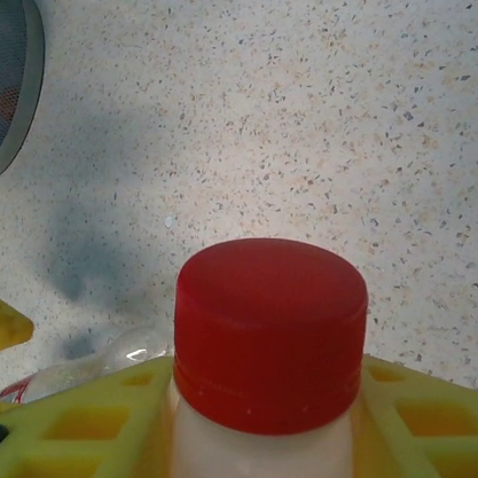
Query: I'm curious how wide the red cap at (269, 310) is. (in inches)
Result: 1.2
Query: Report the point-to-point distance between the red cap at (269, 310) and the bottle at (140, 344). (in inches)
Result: 10.2
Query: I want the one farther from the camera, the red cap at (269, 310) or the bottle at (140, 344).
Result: bottle
